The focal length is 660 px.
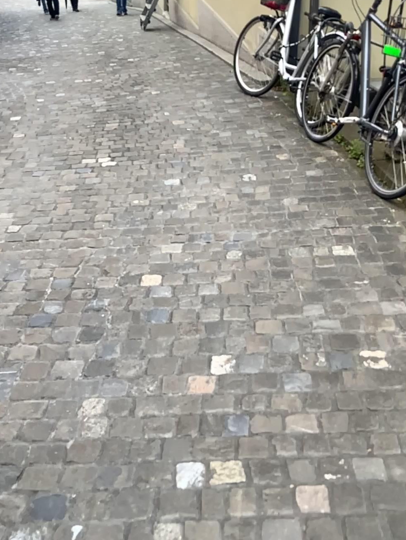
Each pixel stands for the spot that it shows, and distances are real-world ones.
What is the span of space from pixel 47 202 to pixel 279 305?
1.74 metres

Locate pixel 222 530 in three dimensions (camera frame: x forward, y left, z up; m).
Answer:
(1.72, -0.05, -0.65)

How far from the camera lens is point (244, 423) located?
2.05 meters

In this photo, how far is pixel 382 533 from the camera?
1.67 m

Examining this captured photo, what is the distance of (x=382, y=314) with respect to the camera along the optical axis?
2.54 m

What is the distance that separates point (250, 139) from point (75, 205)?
58.0 inches

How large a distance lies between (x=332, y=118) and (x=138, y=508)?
3.17 meters

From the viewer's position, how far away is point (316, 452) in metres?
1.93

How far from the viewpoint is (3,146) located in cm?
487

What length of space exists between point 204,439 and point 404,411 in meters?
0.62

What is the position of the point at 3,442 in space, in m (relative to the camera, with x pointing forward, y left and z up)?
(2.04, 0.59, -0.51)

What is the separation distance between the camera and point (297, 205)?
353 cm

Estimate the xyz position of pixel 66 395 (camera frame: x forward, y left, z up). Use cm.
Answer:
(222, 45, -41)

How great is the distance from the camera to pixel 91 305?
2.73 m

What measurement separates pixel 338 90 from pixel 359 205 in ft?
3.83

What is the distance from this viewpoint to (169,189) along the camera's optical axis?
3.85 metres

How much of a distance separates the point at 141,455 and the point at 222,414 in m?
0.29

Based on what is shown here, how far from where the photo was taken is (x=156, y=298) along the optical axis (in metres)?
2.75
